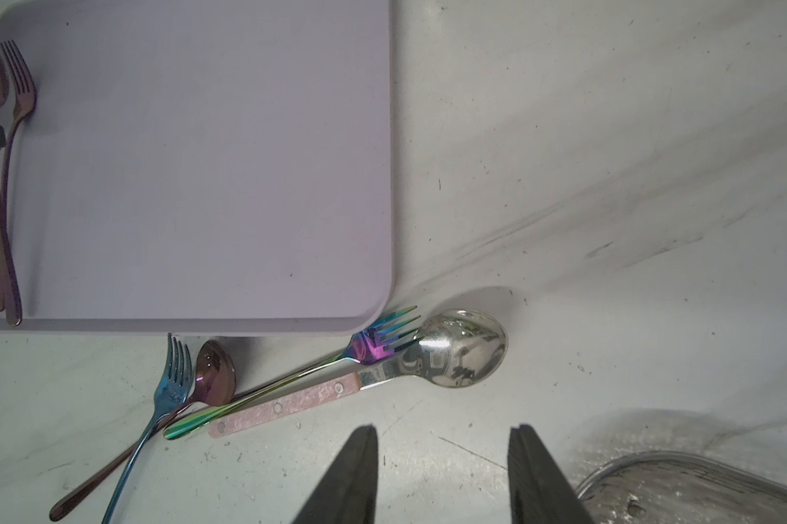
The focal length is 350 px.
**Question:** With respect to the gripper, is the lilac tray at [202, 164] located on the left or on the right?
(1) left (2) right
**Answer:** (1) left

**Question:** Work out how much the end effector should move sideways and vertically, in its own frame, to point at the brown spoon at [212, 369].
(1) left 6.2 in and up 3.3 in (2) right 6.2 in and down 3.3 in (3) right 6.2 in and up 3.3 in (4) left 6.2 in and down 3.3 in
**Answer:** (4) left 6.2 in and down 3.3 in

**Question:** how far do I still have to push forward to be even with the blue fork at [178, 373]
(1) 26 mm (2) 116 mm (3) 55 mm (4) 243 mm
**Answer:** (2) 116 mm

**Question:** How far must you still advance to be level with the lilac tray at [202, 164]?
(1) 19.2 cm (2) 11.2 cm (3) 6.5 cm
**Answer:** (1) 19.2 cm

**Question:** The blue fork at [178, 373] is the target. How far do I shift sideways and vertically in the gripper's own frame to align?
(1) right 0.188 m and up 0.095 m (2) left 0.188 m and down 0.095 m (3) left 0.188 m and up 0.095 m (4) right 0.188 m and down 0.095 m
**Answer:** (2) left 0.188 m and down 0.095 m

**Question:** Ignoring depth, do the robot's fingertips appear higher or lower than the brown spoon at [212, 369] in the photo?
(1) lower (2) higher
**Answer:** (1) lower

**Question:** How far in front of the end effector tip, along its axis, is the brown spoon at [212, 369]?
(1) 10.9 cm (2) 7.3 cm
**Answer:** (1) 10.9 cm

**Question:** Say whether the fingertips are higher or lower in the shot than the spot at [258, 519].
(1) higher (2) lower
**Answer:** (1) higher

